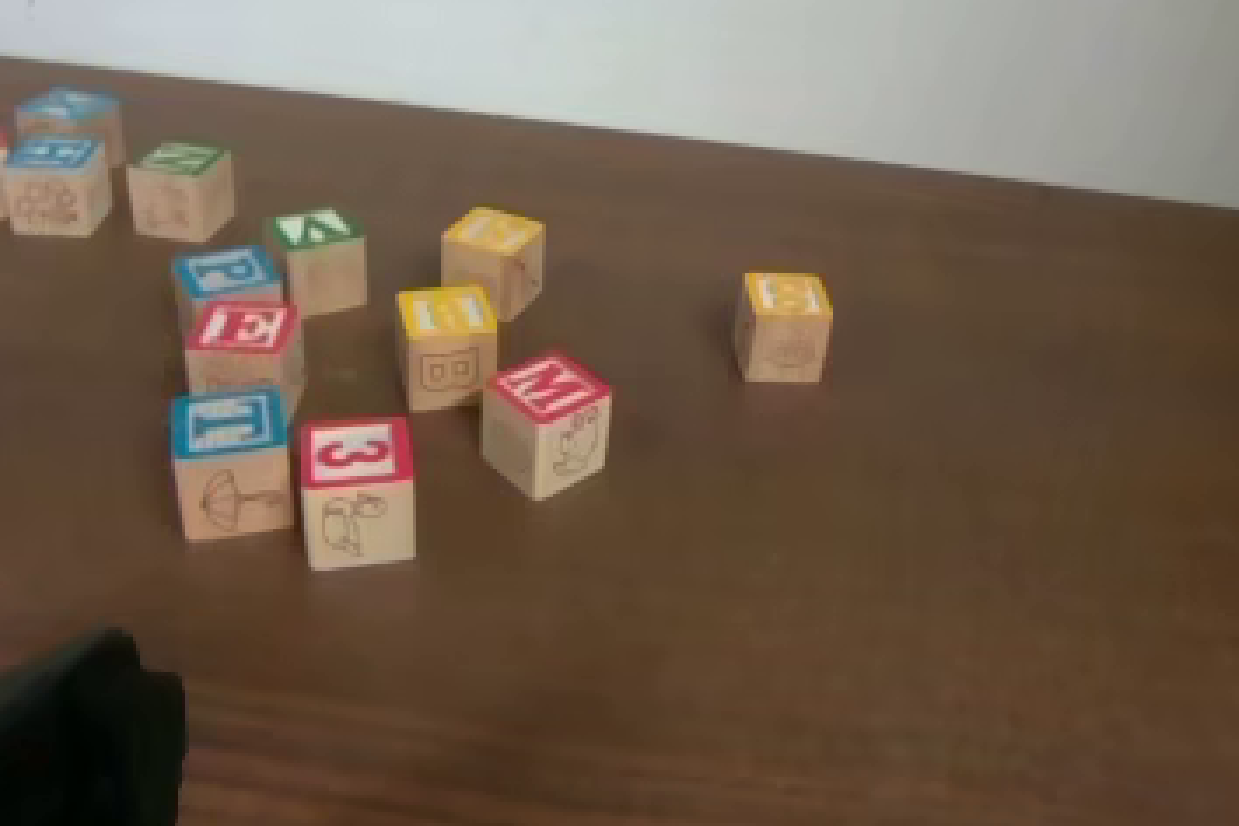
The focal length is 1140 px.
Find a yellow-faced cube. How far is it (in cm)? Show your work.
Position in the image: (785, 316)
Opposite edges: (784, 274), (784, 379)
Apparent size = 379 - 274 = 105 px
Physical size ~ 4.0 cm
Distance from the camera = focal length * physical size / apparent size = 1140 * 4.0 / 105 = 43.4 cm
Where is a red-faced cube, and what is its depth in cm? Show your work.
Position in the image: (243, 344)
Opposite edges: (187, 358), (302, 358)
Apparent size = 302 - 187 = 115 px
Physical size ~ 3.5 cm
Distance from the camera = focal length * physical size / apparent size = 1140 * 3.5 / 115 = 34.7 cm
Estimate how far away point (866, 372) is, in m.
0.449
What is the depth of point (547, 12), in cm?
59.1
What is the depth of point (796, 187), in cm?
58.8
